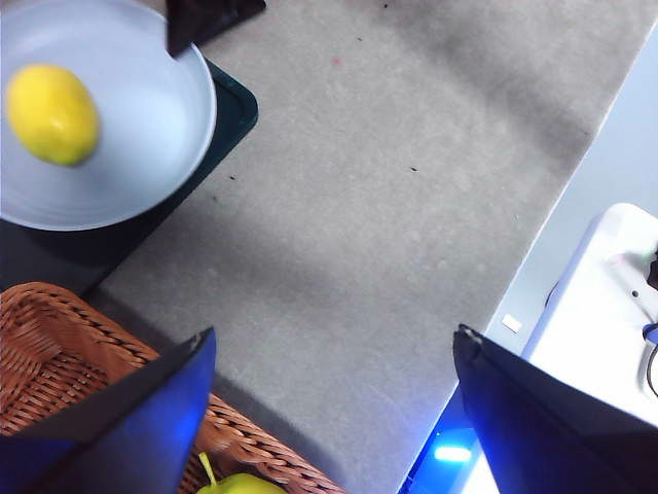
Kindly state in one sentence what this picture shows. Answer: The picture shows an open gripper above a grey surface, with a plate and a wicker basket on the left.
Give the lateral move that would center the gripper on the light-blue plate located at 155,124. Report lengths in centimetres. Reply in plain English. Answer: Probably 16.0 centimeters to the left.
How much should the hand move in the plane normal to the approach direction to point right at the lemon located at 51,114? Report lengths in centimetres. Reply in plain English. Answer: 20.7 centimeters to the left and 4.3 centimeters up, roughly.
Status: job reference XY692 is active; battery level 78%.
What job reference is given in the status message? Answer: XY692
For a student exercise: find the displacement, in the gripper frame, from the fingertips to the wicker basket located at 62,351. Report lengths in centimetres. Reply in plain English. Answer: 20.3 centimeters to the left, 12.1 centimeters down and 18.3 centimeters forward to reach the wicker basket located at 62,351.
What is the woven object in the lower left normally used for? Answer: Holding or carrying items
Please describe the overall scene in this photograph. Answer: A grey surface is seen from above, with a pale plate bearing a yellow, rounded item at the upper left and a brown wicker basket containing a yellow-green, stemmed item at the lower left. Two dark gripper fingers with blue light on them extend into the lower part of the view. White equipment is visible along the right side.
